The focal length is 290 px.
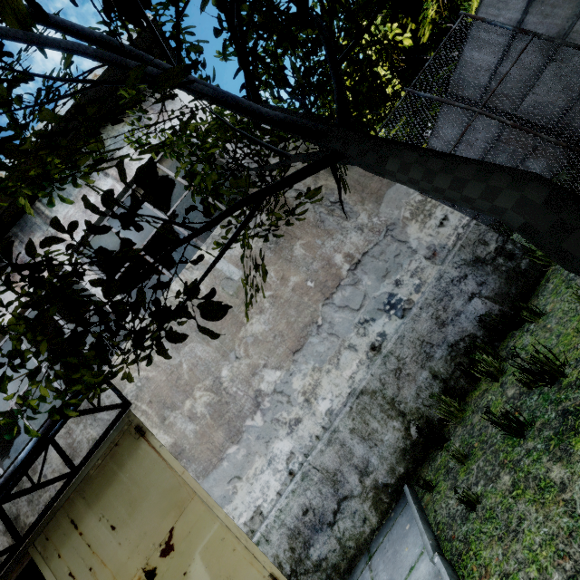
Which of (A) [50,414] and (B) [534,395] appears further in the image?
(A) [50,414]

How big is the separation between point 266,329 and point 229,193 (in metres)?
2.53

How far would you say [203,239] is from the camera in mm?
9781

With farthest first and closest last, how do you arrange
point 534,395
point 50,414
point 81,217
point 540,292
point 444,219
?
point 81,217
point 444,219
point 540,292
point 50,414
point 534,395

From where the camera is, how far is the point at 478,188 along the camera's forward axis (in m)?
1.85

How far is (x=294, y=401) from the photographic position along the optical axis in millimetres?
4895

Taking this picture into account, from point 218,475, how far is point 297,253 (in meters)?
4.08

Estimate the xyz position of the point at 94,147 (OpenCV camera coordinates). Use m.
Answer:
(-2.71, -1.98, 4.02)

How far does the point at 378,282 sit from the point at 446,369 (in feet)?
5.74

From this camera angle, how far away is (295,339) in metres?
5.15

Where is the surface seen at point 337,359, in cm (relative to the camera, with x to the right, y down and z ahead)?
(81, 118, 494)

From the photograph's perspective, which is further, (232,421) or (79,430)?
(79,430)

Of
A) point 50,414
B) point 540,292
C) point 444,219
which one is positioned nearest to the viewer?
point 50,414

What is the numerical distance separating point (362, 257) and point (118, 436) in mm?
5501

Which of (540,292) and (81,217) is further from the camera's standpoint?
(81,217)

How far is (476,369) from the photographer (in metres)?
4.07

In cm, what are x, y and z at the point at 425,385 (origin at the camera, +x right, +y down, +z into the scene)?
(215, 151, 459)

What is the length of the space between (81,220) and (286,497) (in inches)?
283

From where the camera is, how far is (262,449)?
4.80m

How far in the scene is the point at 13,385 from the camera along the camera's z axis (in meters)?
9.77

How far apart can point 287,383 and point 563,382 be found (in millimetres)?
3528

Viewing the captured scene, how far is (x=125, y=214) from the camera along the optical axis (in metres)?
2.62

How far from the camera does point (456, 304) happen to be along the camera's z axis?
4.81m
